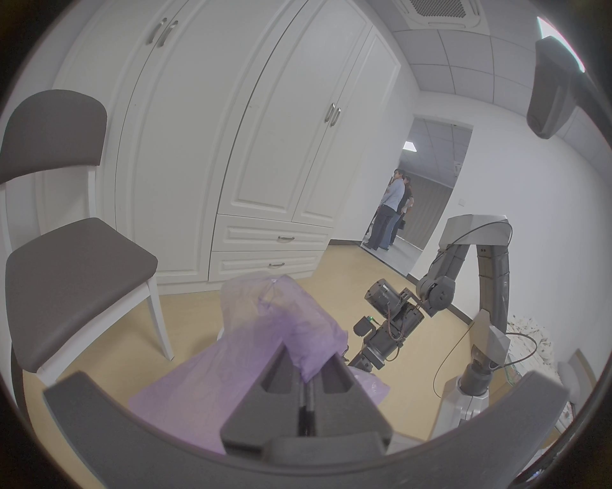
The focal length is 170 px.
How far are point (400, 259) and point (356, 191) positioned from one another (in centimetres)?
181.2

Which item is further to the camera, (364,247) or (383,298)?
(364,247)

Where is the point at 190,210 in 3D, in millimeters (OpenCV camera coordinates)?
(-450, -134, 557)

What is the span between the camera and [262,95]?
48.0 centimetres

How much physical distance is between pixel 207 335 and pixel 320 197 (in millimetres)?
907

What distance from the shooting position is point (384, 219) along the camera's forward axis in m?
2.610

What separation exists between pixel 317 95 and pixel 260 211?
24.00 inches

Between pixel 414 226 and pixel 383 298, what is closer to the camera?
pixel 383 298

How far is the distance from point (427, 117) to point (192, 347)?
11.611 feet

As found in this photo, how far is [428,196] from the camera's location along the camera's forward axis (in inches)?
182.81

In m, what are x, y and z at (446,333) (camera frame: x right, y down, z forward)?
(1.361, 0.851, 1.170)

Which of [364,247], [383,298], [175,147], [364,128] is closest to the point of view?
[383,298]

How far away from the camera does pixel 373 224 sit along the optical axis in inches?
111.26

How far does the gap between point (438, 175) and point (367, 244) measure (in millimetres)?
4082

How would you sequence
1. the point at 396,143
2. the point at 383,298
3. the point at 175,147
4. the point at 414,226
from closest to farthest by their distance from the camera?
the point at 383,298, the point at 175,147, the point at 396,143, the point at 414,226

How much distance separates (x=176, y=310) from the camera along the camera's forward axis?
61.2 cm

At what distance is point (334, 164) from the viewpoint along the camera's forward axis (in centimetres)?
87.3

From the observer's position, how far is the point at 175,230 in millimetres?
554

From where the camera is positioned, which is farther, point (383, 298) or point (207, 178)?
point (207, 178)

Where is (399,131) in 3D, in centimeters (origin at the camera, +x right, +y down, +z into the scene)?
(136.0, -165.9, 190.6)

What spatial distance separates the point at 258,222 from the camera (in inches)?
30.73

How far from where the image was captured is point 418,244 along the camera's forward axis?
4868 mm

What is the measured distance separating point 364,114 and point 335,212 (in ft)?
2.130
